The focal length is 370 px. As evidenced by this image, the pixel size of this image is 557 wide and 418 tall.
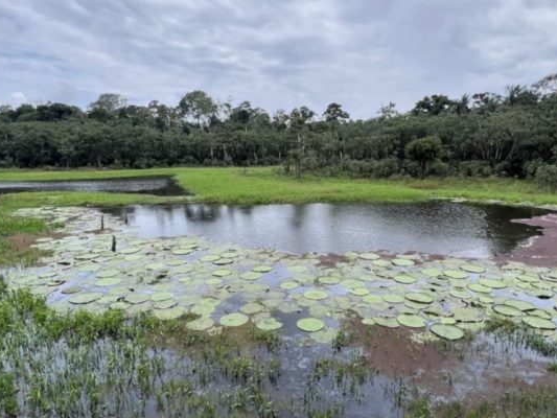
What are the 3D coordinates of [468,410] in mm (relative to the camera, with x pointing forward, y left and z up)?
(4610, -2403, -2540)

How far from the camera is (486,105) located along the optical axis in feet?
168

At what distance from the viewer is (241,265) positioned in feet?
33.9

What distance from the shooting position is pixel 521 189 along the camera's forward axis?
85.6 ft

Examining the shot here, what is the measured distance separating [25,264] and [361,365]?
9.63m

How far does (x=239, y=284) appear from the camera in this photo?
8.89 m

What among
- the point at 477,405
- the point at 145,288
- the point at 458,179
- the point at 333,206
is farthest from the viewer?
the point at 458,179

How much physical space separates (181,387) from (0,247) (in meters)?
10.3

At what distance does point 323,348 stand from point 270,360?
96cm

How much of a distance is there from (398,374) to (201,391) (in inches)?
112

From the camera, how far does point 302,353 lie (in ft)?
19.5

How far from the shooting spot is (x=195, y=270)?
9.89 meters

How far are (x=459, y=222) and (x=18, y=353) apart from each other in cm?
1651

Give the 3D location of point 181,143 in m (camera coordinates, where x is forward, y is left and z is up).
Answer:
(58.99, 15.53, 10.45)

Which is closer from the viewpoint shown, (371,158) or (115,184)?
(115,184)

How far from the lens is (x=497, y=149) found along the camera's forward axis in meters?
34.0

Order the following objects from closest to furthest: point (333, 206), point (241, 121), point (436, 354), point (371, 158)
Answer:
point (436, 354) → point (333, 206) → point (371, 158) → point (241, 121)

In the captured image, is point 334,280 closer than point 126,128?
Yes

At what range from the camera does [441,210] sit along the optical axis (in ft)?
64.1

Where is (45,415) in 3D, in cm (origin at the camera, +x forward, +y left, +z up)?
(462, 291, -257)

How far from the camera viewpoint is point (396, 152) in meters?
40.4

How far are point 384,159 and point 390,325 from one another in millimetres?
33512

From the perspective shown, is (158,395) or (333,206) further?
(333,206)
